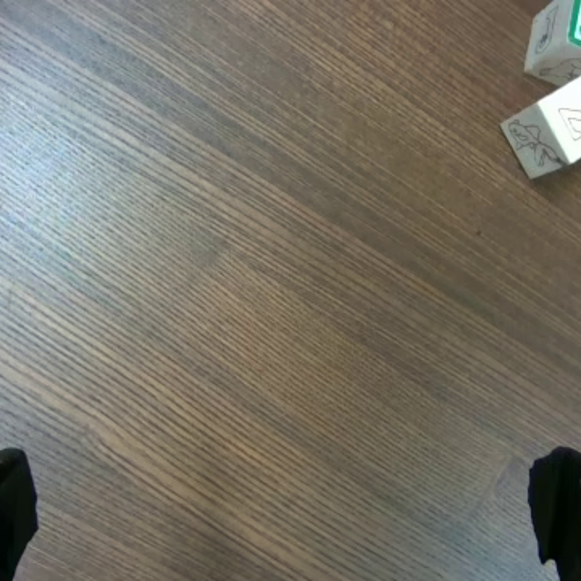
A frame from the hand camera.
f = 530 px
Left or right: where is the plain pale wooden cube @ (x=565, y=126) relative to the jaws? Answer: Hmm, right.
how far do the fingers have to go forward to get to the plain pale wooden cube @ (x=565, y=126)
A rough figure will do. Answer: Approximately 6 inches.
